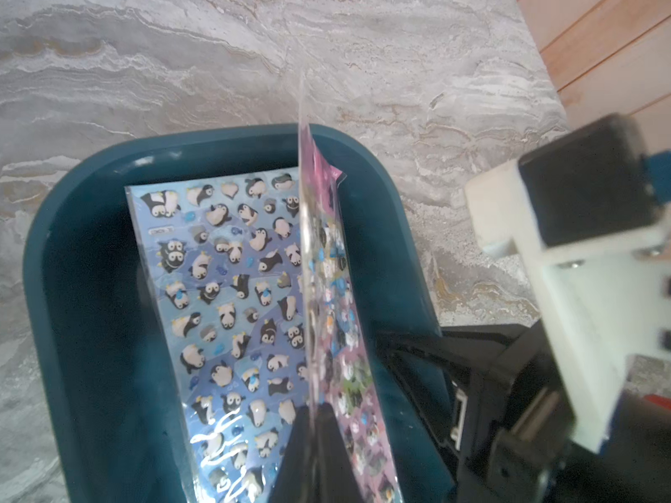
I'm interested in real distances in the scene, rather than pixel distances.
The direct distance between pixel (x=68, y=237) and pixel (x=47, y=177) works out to 9 cm.
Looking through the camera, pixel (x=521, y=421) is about 10 cm away.
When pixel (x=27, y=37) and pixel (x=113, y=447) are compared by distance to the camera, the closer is pixel (x=113, y=447).
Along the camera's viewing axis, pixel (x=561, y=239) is 9 cm out.
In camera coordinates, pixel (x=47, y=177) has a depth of 16 cm.
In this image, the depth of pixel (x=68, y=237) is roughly 11 cm.
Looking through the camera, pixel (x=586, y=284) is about 9 cm away.
